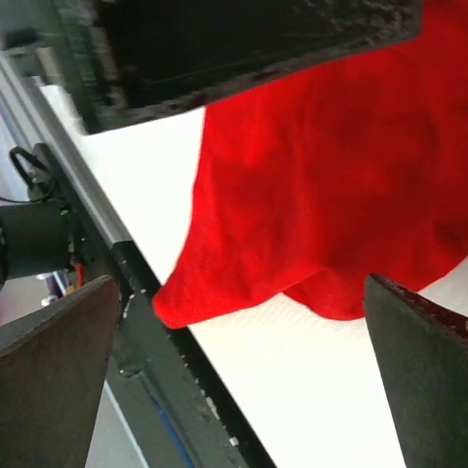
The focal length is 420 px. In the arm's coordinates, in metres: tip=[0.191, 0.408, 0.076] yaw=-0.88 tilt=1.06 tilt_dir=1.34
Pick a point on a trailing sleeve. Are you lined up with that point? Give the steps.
Trailing sleeve: pixel (235, 283)
Going straight down, the gripper lands at: (329, 265)
Gap right in the image ≈ -0.059 m
Gap up in the image ≈ -0.018 m
Image right, in the arm's axes = (cos(yaw), sin(yaw)) = (cos(-0.88), sin(-0.88)) = (0.637, -0.771)
Image up, in the arm's axes = (-sin(yaw), cos(yaw)) = (0.771, 0.637)
Move = gap right · image right + gap up · image up = -0.059 · (0.637, -0.771) + (-0.018) · (0.771, 0.637) = (-0.051, 0.034) m
Goal = tip + move = (0.191, 0.408) + (-0.051, 0.034) = (0.140, 0.442) m
Distance to move = √((-0.051)² + 0.034²) = 0.061 m
Lined up (within 0.02 m)? 0.061 ≥ 0.02, so no
